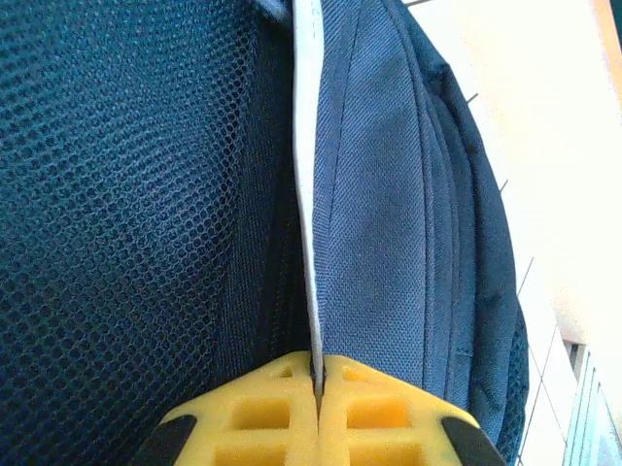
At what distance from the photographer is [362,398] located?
0.07m

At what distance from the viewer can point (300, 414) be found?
0.07 m

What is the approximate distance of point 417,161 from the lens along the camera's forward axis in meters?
0.13

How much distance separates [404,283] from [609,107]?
0.44m

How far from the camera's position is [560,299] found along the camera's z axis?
1.778 ft

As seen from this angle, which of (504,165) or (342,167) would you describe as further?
(504,165)

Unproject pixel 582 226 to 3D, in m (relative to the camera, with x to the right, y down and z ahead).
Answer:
(0.343, -0.011, 0.478)

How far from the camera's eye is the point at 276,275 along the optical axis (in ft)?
0.32

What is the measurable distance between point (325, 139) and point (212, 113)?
0.100 ft

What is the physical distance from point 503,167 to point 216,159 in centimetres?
40.3

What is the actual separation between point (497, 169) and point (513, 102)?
0.11 m

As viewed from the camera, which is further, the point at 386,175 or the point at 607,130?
the point at 607,130

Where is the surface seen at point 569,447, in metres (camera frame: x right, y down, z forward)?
(0.304, 0.248, 0.446)

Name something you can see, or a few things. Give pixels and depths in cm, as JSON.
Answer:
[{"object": "white strip", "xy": [305, 194], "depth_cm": 8.7}]

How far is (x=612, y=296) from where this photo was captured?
0.50 m

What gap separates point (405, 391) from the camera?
7.2cm

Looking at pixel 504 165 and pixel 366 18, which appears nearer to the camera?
pixel 366 18

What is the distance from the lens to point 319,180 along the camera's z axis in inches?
3.97
